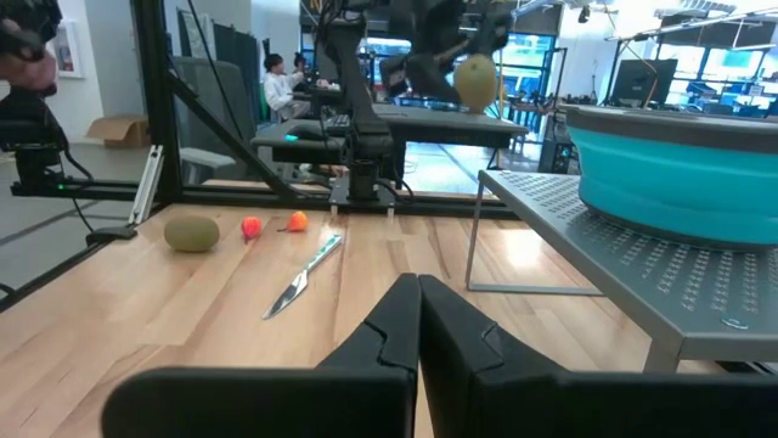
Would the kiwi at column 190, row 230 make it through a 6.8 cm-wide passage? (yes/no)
yes
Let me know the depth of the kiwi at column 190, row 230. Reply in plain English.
In this image, the depth of the kiwi at column 190, row 230 is roughly 53.6 cm.
